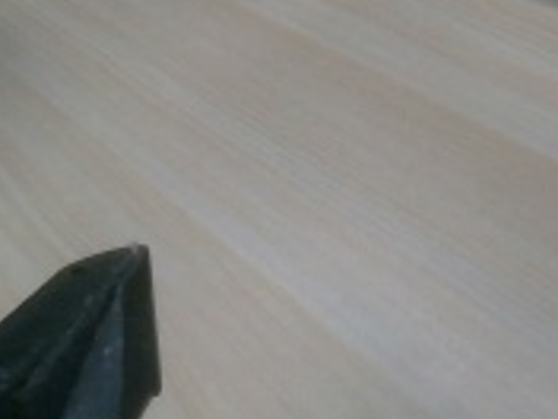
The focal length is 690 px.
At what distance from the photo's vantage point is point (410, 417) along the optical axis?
159mm

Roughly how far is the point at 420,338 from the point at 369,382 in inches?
0.68

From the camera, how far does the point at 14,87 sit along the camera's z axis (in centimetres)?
28.9

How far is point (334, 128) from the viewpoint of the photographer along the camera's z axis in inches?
8.87

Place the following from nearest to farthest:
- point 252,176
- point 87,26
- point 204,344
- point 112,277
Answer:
point 112,277
point 204,344
point 252,176
point 87,26

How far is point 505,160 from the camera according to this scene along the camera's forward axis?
7.80 inches

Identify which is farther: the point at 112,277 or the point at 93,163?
the point at 93,163

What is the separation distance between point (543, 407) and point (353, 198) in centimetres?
8.2

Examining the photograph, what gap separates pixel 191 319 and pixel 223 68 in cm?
10.6

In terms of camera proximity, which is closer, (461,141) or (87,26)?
(461,141)

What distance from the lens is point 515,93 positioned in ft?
0.702

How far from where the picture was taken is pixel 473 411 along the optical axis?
15.5 centimetres

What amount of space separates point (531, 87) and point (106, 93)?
15.5 centimetres

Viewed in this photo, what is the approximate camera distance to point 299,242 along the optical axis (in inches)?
7.88

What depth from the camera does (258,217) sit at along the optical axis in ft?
0.692

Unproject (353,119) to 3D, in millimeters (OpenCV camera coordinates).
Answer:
(25, -29, 226)

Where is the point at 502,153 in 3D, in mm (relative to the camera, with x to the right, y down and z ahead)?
(67, -17, 200)

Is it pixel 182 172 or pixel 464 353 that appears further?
pixel 182 172

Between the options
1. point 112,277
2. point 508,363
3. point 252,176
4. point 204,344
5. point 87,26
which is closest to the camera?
point 112,277

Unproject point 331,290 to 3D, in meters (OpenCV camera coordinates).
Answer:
(0.015, 0.022, 0.187)

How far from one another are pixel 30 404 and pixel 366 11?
22.2 cm

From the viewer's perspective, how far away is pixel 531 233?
0.592ft

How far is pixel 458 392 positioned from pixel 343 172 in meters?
0.080
